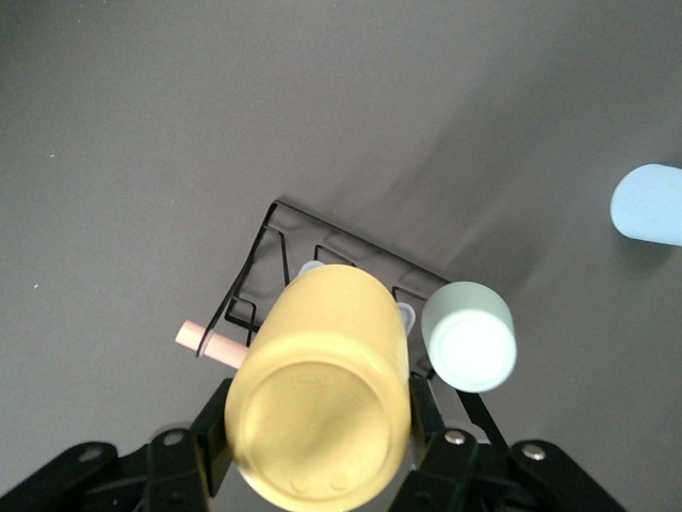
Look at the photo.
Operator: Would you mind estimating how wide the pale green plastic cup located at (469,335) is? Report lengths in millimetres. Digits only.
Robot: 62
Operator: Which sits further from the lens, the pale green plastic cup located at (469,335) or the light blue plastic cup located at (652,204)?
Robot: light blue plastic cup
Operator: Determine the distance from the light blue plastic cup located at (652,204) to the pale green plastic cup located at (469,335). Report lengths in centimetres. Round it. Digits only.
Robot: 24
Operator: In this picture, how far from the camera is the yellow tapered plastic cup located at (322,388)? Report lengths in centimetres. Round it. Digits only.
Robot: 12
